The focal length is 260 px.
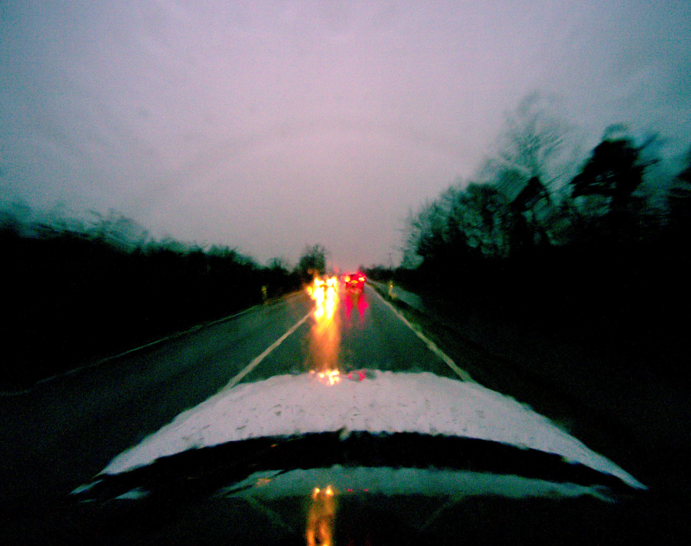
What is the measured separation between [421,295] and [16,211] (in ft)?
92.6

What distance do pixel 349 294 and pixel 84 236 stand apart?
21572 millimetres

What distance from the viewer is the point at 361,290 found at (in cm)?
2095

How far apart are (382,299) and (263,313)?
796 centimetres

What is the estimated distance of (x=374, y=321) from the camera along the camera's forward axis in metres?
8.20

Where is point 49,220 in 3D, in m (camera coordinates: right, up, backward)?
(-21.36, 3.76, -19.39)

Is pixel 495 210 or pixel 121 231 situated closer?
pixel 495 210

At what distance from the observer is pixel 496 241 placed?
21.7 meters

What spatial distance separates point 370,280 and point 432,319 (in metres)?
11.6

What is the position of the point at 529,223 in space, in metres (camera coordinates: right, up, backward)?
(12.23, 3.21, -17.01)

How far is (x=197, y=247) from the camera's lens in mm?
39054

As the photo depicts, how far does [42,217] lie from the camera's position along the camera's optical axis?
19.0 metres

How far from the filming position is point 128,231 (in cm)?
2636

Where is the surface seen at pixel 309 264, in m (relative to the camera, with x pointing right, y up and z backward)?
(-6.90, 1.58, -50.52)

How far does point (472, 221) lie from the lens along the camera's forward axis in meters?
21.4

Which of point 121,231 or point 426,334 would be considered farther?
point 121,231

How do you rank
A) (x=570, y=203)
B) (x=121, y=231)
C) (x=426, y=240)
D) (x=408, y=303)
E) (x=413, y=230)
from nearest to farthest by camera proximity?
1. (x=408, y=303)
2. (x=570, y=203)
3. (x=121, y=231)
4. (x=426, y=240)
5. (x=413, y=230)

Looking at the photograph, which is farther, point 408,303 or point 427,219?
point 427,219

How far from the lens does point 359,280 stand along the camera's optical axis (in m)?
21.0

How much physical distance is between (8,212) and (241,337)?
21.0 meters

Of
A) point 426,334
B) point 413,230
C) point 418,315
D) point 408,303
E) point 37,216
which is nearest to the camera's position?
point 426,334

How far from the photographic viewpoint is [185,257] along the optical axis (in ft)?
121

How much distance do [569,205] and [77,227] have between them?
35392 mm
